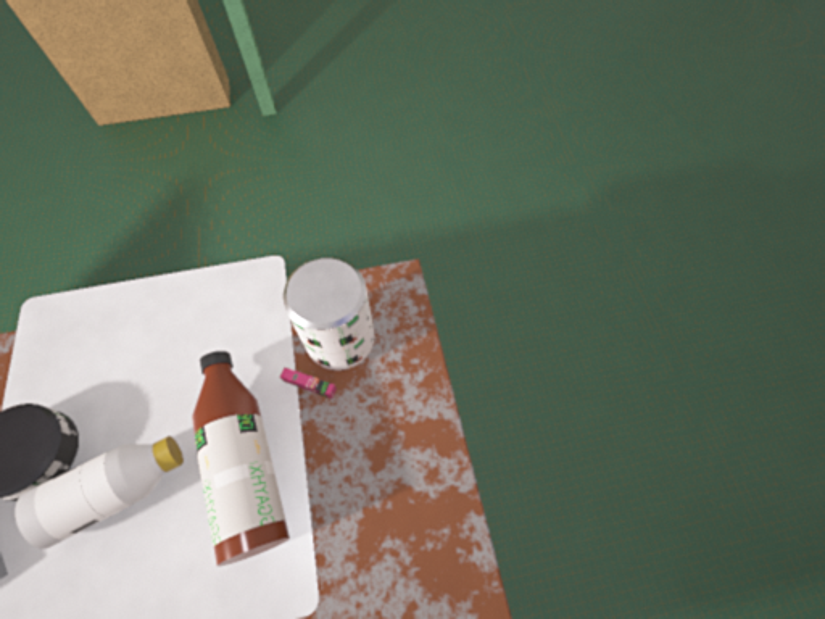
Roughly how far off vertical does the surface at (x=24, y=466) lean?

90 deg

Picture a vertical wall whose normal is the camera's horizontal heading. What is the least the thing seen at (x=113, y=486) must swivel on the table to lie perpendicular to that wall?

61 deg

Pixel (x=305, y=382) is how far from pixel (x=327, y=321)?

4 in

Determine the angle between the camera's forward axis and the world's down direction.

27 deg

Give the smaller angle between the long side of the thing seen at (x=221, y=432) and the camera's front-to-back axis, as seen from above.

21 deg

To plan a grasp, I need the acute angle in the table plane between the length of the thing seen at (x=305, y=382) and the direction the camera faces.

70 deg

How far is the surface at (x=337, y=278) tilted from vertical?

90 deg

